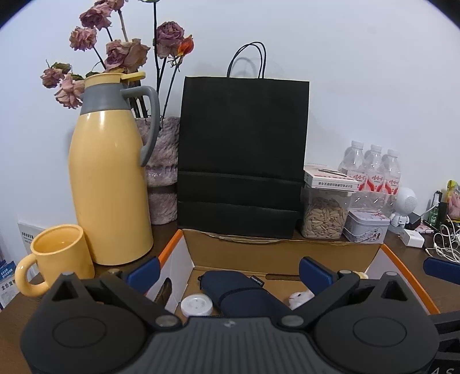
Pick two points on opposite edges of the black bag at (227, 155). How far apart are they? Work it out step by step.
Real size ≈ 25.3 cm
Opposite edges: (178, 152), (304, 160)
Size in pixels = √((304 − 178)² + (160 − 152)²) = 126 px
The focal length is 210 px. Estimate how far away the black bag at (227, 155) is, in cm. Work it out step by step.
Depth = focal length × real size / size in pixels = 210 × 25.3 / 126 = 42.2 cm
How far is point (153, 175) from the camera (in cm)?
42.0
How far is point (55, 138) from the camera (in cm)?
52.8
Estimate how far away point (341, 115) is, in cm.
45.6
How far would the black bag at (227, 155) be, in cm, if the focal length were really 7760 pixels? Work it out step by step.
Depth = focal length × real size / size in pixels = 7760 × 25.3 / 126 = 1558.2 cm
